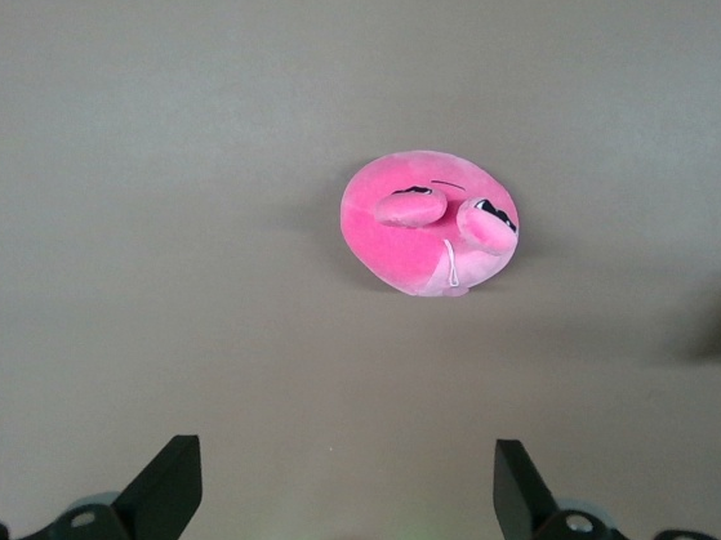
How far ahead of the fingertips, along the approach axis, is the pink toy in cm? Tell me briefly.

26.8 cm ahead.

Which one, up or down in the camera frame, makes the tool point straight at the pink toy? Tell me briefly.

I'd say up.

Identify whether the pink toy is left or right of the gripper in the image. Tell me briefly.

Right for the pink toy.

